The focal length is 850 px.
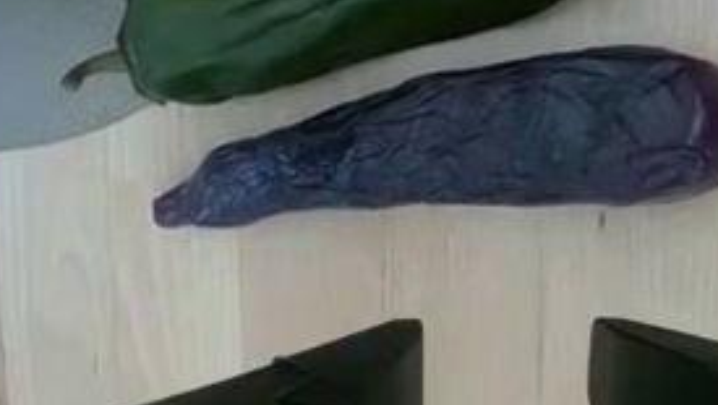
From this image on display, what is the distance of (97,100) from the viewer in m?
0.26

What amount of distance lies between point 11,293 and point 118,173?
0.192 ft

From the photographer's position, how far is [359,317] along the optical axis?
239 mm

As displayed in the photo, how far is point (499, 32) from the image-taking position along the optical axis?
0.21 meters

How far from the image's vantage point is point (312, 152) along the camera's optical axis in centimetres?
20.7

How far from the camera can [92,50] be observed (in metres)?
0.26

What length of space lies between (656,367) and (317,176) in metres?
0.13

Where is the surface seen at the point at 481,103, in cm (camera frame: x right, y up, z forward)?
(2.7, 2.1, 18.2)

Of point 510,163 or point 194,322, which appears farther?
point 194,322

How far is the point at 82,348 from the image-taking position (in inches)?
10.80

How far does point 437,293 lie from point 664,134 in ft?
0.28

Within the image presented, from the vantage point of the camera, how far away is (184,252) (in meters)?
0.26

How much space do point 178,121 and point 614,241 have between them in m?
0.13

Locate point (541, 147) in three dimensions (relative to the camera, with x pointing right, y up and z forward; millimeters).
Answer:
(39, 12, 176)

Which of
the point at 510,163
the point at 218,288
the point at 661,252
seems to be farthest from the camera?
the point at 218,288

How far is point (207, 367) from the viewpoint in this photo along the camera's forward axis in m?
0.26

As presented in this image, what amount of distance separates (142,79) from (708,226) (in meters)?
0.14

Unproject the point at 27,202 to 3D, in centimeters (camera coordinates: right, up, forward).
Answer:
(-10.4, 0.0, 27.4)

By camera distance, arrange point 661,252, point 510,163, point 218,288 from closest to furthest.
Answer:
point 510,163 → point 661,252 → point 218,288

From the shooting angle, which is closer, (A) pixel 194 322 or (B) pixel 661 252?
(B) pixel 661 252

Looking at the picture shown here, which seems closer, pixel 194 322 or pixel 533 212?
pixel 533 212

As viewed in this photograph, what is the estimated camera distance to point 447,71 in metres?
0.20

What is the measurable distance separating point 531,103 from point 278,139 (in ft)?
0.23
